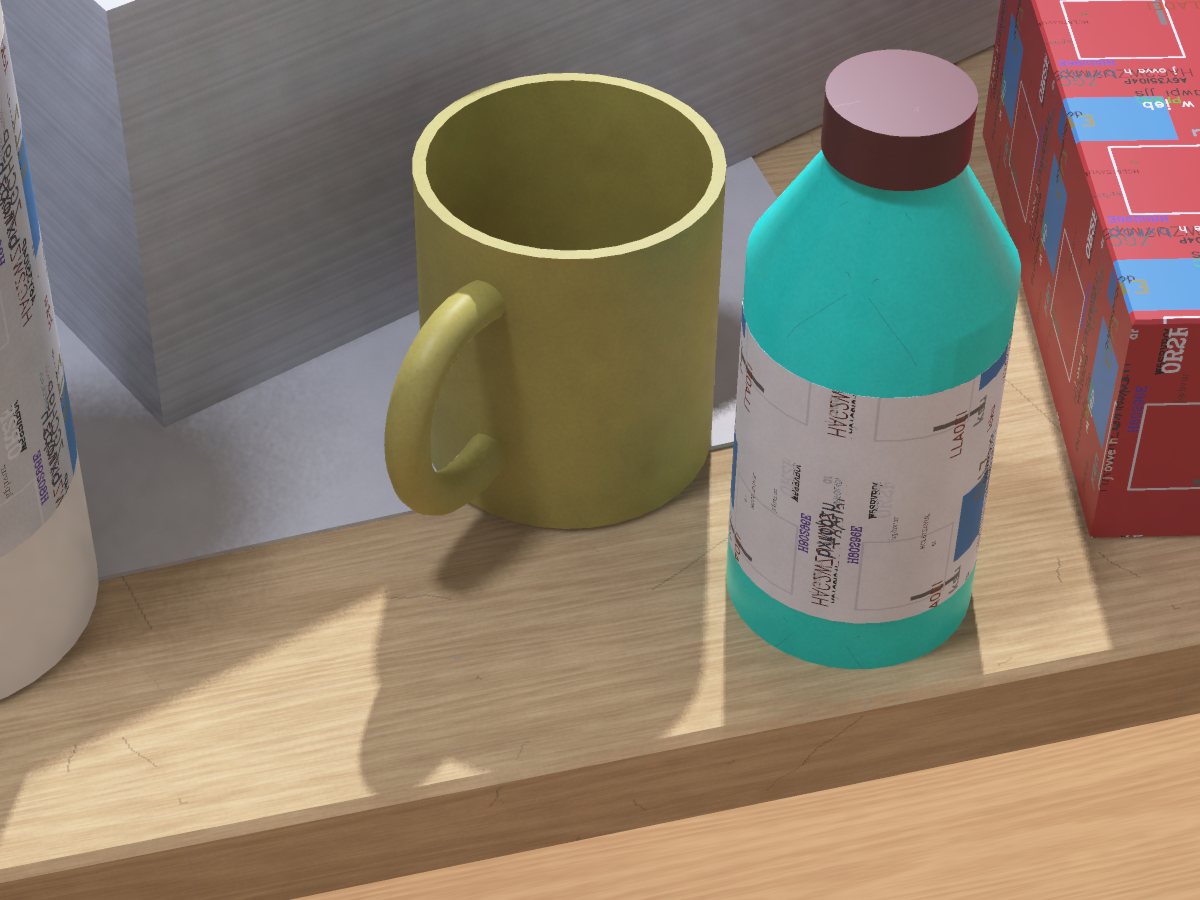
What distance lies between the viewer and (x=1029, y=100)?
26.00 inches

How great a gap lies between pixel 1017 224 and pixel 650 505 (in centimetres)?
14.3

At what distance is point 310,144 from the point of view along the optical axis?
606mm

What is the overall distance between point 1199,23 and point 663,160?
0.489 feet

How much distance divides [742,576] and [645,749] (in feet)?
0.155

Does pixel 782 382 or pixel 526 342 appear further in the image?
pixel 526 342

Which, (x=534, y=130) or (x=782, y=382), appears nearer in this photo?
(x=782, y=382)

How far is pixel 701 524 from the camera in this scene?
60.7 centimetres

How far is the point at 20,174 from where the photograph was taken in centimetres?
50.1

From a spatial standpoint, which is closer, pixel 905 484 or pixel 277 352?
pixel 905 484

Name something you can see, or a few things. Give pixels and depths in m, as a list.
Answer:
- bottle (871, 375): 0.515 m

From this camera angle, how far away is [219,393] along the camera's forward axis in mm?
634

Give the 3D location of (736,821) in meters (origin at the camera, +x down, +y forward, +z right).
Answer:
(0.211, 1.450, 0.077)

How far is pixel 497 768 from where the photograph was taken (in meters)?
0.550

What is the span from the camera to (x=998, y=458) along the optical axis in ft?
2.051

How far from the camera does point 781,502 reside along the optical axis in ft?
1.799

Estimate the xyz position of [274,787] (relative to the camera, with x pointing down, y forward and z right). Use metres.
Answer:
(0.072, 0.546, -0.070)

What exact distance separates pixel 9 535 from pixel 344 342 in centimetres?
13.7
